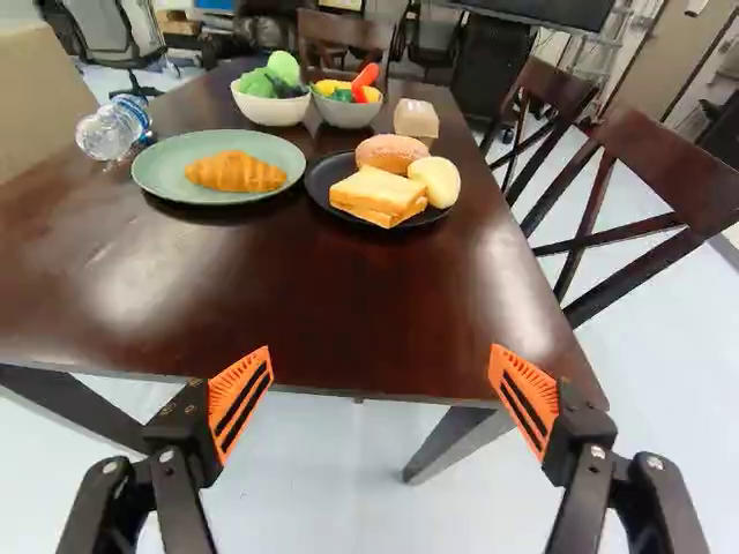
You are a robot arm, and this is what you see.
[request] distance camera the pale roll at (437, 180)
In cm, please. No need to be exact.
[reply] ~43 cm
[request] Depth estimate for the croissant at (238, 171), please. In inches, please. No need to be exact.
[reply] ~16 in
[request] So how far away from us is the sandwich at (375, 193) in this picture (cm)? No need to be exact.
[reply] ~37 cm
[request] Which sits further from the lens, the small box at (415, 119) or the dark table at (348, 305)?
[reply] the small box
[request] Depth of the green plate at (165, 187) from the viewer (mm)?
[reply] ~392 mm
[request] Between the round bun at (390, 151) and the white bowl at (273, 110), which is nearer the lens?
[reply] the round bun
